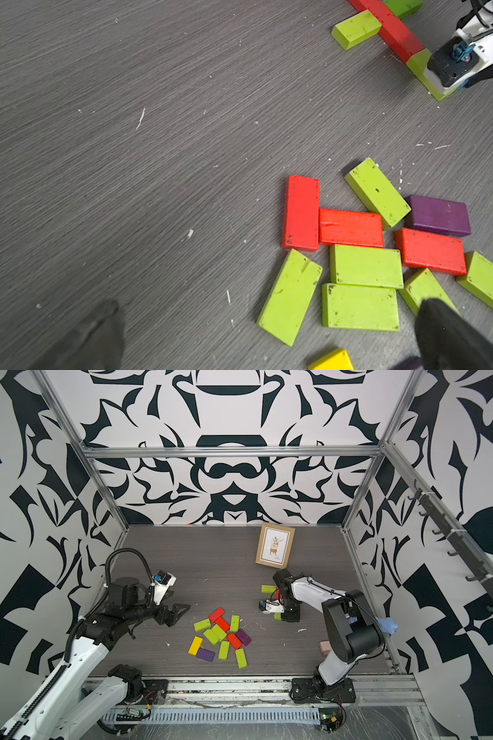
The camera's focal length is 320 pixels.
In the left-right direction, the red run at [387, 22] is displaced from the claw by 6.2 inches to the right.
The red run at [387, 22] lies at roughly 16.3 inches from the camera.
